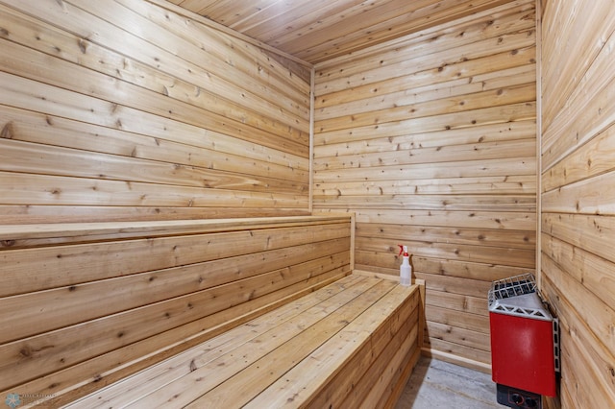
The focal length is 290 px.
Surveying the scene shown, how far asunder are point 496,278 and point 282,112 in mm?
2200

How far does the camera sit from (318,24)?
222 cm

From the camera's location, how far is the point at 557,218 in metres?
1.43

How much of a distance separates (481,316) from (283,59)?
273 centimetres

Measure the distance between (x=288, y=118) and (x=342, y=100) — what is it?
57cm

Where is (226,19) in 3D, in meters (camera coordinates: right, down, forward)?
(-0.58, -1.32, 2.06)

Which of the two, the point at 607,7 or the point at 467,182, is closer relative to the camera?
the point at 607,7

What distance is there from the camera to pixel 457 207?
7.42ft

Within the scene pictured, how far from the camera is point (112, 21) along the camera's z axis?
1535mm

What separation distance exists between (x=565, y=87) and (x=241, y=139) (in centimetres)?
194

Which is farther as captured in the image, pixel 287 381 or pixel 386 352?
pixel 386 352

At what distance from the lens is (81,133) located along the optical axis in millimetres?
1429

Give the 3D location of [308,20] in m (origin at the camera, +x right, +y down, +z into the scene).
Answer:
(0.01, -1.38, 2.16)

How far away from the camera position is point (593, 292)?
0.91 metres

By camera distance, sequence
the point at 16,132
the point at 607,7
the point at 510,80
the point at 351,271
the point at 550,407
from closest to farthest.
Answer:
the point at 607,7 < the point at 16,132 < the point at 550,407 < the point at 510,80 < the point at 351,271

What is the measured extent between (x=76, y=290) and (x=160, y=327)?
386 millimetres

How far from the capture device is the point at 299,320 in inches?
66.0

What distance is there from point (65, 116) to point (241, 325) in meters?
1.37

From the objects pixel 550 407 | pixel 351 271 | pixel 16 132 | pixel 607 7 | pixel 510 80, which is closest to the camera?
pixel 607 7

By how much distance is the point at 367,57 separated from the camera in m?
2.68

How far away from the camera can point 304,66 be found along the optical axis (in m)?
2.93

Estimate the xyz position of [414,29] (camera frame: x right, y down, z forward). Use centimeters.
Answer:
(87, -142, 234)
